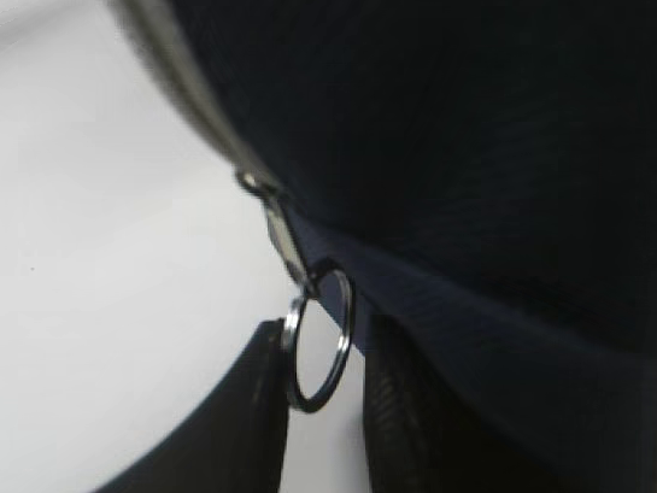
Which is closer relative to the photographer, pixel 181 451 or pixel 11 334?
pixel 181 451

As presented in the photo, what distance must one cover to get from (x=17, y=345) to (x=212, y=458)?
16.4 cm

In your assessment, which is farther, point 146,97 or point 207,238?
point 146,97

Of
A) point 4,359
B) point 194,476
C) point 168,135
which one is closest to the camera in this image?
point 194,476

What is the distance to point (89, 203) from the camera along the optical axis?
0.818ft

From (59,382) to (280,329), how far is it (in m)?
0.12

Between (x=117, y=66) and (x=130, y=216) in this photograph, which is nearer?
(x=130, y=216)

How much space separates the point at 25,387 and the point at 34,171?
0.380 ft

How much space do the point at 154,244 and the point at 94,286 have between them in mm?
26

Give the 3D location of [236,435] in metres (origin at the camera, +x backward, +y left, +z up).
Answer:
(-0.077, 0.012, -0.024)

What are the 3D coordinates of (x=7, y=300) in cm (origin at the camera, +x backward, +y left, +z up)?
(-22.2, 11.9, -2.0)

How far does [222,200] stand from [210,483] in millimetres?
177

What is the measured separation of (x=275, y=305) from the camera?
198mm

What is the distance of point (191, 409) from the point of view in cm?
17.9

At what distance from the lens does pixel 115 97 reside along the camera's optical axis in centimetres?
30.0

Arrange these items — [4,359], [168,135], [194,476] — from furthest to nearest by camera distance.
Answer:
[168,135] → [4,359] → [194,476]

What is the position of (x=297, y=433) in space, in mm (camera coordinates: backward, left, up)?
(-166, 9, -52)

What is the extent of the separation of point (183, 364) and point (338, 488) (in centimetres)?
6.4

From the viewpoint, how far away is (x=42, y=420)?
7.30 inches

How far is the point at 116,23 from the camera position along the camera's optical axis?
1.155 ft

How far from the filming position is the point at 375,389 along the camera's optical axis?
0.10 metres

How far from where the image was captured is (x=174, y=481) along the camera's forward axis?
67 millimetres

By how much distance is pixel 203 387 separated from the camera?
18.2cm
